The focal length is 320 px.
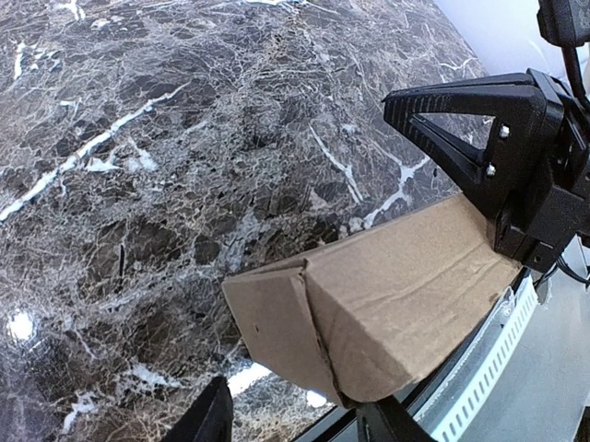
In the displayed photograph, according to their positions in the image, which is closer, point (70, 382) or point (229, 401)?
point (229, 401)

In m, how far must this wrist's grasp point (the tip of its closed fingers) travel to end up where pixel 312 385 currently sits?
0.013

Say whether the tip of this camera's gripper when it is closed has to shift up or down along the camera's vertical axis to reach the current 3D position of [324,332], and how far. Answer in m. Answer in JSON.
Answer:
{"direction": "up", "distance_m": 0.021}

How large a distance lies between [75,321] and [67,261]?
0.033 m

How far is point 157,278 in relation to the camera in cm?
16.2

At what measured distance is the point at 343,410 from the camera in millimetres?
183

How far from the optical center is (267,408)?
0.539 ft

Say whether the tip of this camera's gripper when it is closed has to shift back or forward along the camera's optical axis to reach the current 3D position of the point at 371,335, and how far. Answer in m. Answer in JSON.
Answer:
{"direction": "back", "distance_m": 0.017}

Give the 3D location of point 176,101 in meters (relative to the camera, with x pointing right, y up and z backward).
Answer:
(-0.075, 0.082, -0.196)

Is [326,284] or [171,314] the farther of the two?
[171,314]

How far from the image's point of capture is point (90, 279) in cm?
14.6

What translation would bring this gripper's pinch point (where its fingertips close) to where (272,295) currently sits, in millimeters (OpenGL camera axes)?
(-8, 28, -20)

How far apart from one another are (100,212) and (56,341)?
7.6 centimetres

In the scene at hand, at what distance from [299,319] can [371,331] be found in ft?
0.093

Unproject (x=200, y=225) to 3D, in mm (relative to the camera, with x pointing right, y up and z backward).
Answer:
(-51, -2, -181)

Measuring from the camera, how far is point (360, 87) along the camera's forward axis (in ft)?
0.912

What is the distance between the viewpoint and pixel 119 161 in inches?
6.67

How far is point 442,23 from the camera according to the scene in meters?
0.451

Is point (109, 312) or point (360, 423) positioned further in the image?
point (109, 312)

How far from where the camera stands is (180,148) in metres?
0.188

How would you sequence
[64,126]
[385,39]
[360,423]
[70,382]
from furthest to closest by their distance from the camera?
[385,39] > [64,126] > [70,382] > [360,423]

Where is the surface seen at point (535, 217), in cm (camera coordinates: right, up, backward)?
(9.7, 0.2, -9.7)

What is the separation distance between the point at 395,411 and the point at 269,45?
273mm

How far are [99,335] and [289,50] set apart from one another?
10.34 inches

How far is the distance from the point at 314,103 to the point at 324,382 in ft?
0.699

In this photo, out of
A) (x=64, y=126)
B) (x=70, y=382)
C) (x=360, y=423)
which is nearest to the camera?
(x=360, y=423)

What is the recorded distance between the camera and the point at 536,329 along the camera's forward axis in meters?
0.306
